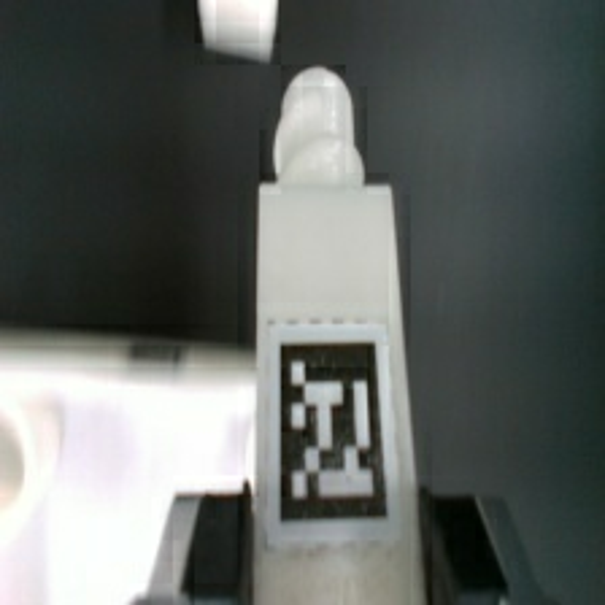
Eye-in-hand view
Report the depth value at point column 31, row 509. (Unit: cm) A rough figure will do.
19 centimeters
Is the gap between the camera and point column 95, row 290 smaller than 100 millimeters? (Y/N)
N
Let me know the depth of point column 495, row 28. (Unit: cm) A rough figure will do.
21 centimeters
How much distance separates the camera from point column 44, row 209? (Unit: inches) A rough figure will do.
7 inches
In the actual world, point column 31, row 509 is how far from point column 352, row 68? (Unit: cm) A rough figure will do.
18 centimeters
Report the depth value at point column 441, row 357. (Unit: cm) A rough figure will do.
22 centimeters
